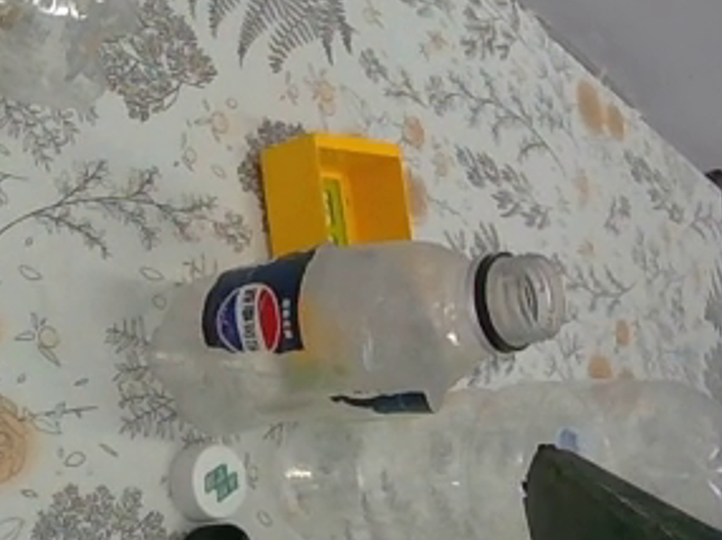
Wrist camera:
Which one would be too big for the other's tight-fitting case, the white cap seen at <208, 485> or the bottle seen at <364, 329>? -> The bottle.
In which direction, leftward or rightward from the camera, would a sideways sweep of the bottle seen at <364, 329> bring it into contact with the white cap seen at <208, 485>? -> Leftward.
From the viewpoint of someone looking back toward the camera, is the white cap seen at <208, 485> on their right or left? -> Right.
